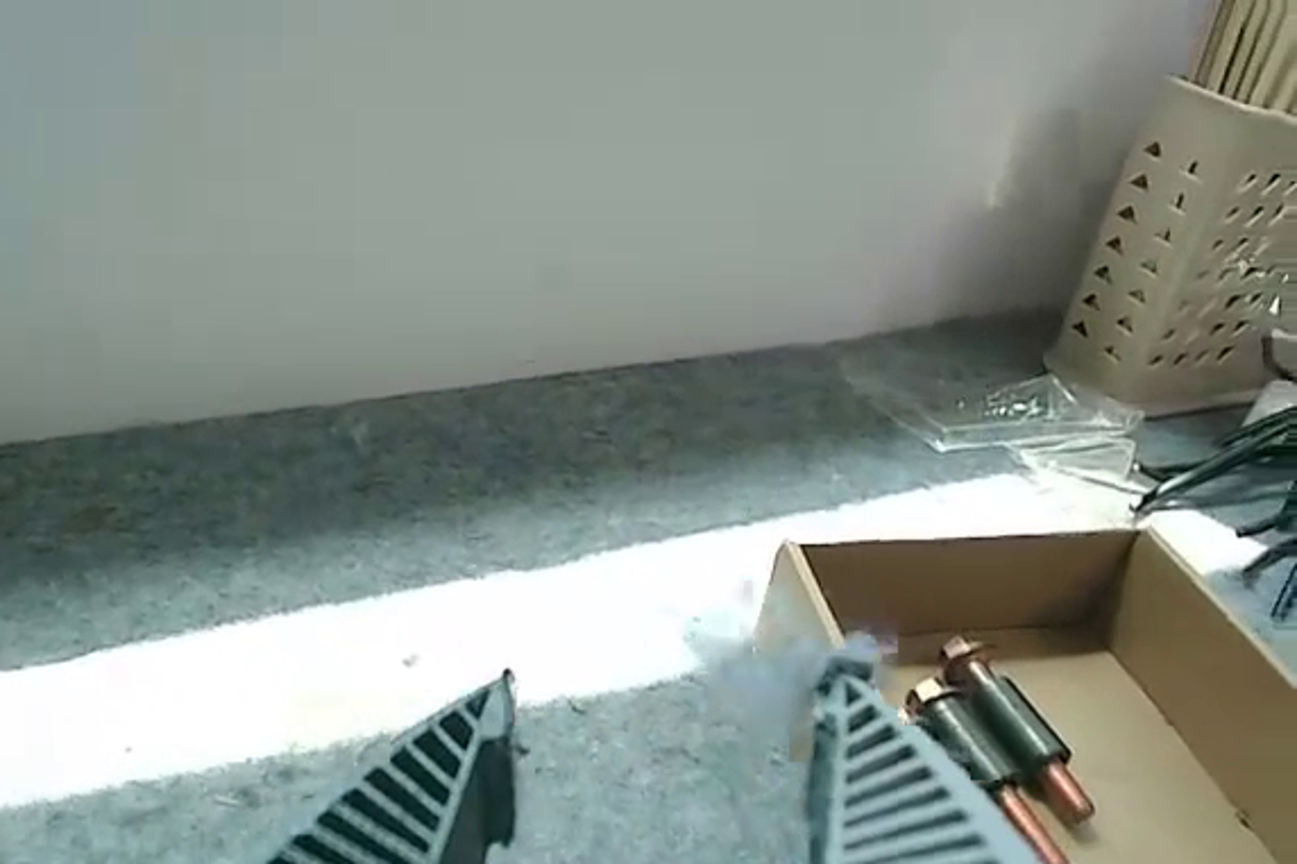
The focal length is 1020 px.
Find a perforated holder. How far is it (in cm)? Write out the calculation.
Position in the image: (1196, 227)
Opposite edges: (1143, 410), (1265, 108)
Apparent size = √((1265 - 1143)² + (410 - 108)²) = 326 px
True size ≈ 15.4 cm
Depth = focal length · true size / apparent size = 1020 · 15.4 / 326 = 48.2 cm
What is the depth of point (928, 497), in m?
0.478
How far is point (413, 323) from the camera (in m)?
0.484
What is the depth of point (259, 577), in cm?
39.5
